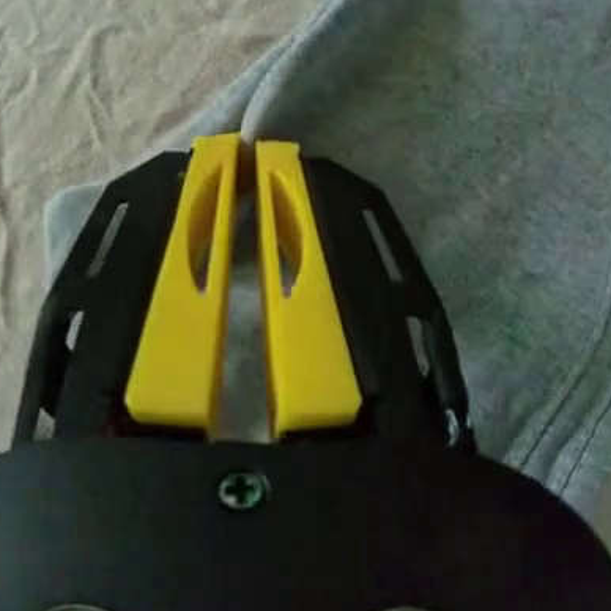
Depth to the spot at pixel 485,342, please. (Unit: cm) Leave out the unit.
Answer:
20.7
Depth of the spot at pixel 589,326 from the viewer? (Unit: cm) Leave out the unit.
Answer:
20.2
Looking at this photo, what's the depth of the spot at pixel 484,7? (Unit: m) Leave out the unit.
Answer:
0.192
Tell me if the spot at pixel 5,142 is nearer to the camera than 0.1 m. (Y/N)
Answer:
N.
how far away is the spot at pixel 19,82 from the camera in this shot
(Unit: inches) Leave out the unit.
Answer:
6.6
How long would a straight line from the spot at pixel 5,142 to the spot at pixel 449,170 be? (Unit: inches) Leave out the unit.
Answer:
8.5
